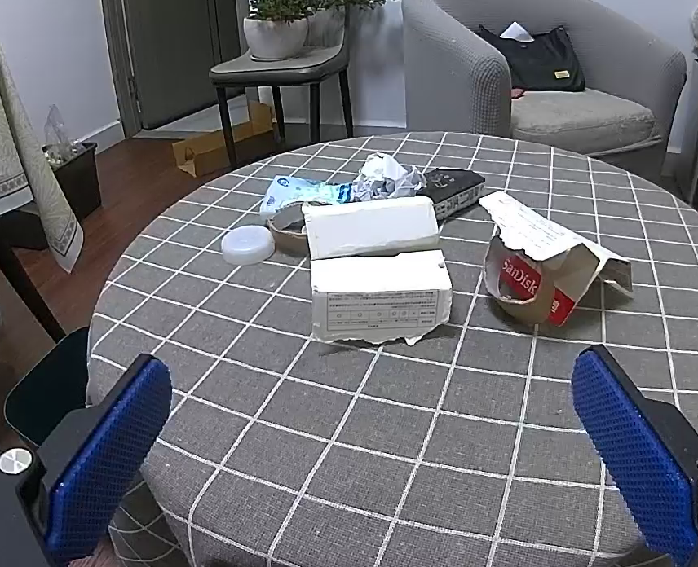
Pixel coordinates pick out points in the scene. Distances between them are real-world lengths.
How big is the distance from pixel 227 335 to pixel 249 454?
0.090m

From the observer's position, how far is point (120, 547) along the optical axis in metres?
0.338

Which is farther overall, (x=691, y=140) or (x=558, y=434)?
(x=691, y=140)

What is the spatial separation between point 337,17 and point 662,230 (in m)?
1.526

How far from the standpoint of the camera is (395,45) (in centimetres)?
169.2

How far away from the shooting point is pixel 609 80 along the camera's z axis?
1217mm

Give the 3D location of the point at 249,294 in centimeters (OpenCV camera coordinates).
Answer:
(-6.4, 0.8, 32.3)

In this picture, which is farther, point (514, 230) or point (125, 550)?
point (125, 550)

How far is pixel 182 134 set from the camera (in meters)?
2.352

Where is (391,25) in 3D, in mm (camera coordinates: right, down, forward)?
(153, -938, 1653)

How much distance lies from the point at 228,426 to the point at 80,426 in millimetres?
158

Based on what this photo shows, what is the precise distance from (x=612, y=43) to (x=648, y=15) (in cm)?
35.2

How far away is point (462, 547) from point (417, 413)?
0.246 ft

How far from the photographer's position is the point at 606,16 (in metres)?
1.196

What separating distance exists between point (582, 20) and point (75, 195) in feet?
5.853

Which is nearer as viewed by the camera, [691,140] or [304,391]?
[304,391]

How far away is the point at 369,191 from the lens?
0.354 meters

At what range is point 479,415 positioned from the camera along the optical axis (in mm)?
229

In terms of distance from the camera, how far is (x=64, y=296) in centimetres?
123.2

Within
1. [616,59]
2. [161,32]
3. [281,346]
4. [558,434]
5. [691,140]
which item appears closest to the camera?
[558,434]

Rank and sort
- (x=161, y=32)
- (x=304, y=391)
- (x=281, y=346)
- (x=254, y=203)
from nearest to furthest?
(x=304, y=391), (x=281, y=346), (x=254, y=203), (x=161, y=32)

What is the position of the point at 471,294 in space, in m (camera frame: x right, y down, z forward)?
(0.076, 0.008, 0.308)

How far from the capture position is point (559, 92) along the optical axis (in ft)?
4.076
